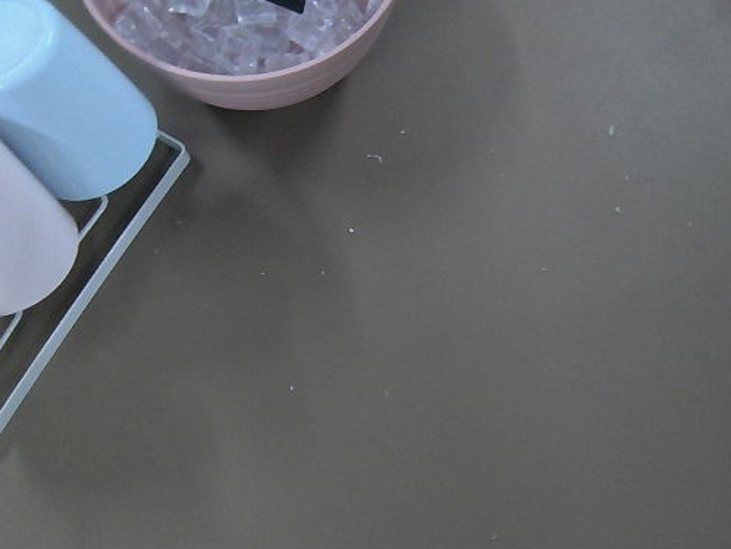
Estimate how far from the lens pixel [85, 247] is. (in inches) 17.8
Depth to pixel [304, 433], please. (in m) 0.421
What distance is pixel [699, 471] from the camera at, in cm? 41.3
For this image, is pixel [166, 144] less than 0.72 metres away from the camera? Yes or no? yes
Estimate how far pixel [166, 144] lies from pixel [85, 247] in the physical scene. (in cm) 8.7
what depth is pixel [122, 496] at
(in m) 0.410
